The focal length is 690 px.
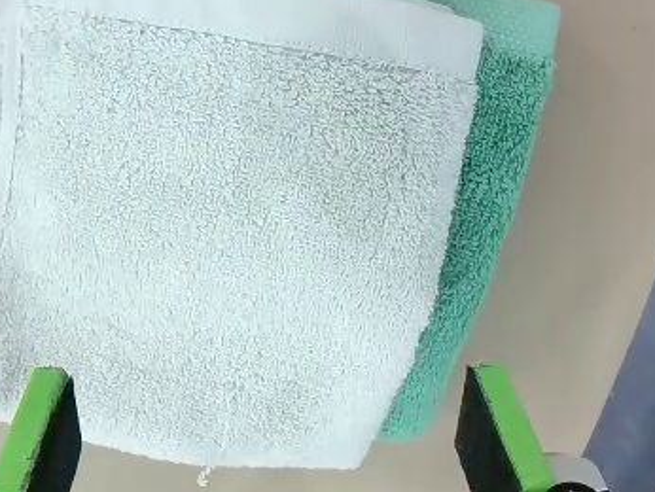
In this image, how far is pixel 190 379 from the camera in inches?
8.98

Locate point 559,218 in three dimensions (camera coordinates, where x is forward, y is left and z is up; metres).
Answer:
(0.268, -0.094, 0.010)

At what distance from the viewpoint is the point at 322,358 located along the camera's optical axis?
0.221m

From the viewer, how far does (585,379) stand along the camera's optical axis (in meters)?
0.295

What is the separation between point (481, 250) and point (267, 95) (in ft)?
0.311

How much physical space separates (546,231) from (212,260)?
13.8cm

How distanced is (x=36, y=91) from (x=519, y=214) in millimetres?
185

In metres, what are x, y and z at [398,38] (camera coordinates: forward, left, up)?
(0.187, -0.021, 0.058)

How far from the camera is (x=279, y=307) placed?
0.711ft

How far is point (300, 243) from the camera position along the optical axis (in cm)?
20.9

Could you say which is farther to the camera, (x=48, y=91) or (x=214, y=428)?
(x=214, y=428)

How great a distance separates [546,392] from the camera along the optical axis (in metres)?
0.298

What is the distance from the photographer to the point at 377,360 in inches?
8.58

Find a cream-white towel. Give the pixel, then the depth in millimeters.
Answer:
(205, 222), 209 millimeters

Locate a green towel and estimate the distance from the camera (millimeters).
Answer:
(489, 156), 225 millimeters

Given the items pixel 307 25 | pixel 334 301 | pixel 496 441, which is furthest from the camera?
pixel 334 301

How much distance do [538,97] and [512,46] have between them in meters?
0.019

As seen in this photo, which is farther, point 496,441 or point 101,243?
point 101,243

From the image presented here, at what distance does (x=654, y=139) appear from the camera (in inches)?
10.07
